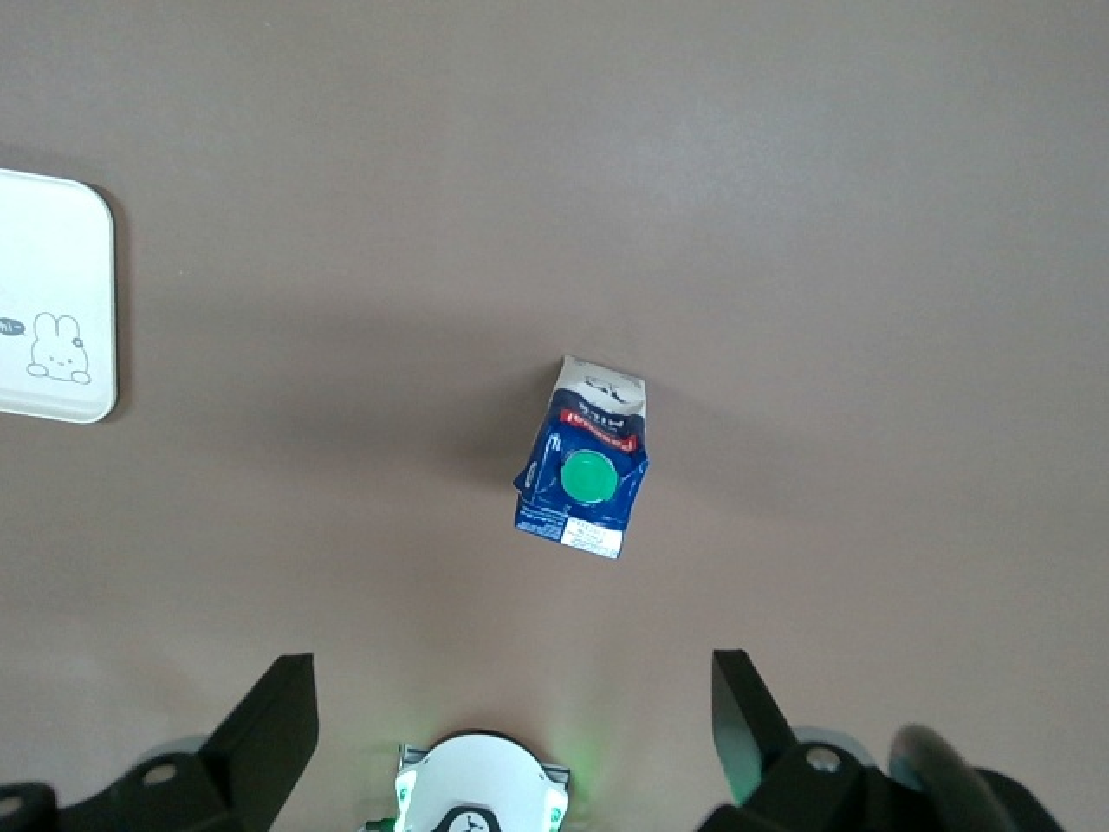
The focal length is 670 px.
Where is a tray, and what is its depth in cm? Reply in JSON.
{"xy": [54, 295], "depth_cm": 60.5}
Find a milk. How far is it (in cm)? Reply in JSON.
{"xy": [590, 465], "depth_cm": 41.5}
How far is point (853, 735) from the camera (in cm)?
69.7
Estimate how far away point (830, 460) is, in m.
0.617
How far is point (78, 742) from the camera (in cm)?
74.8
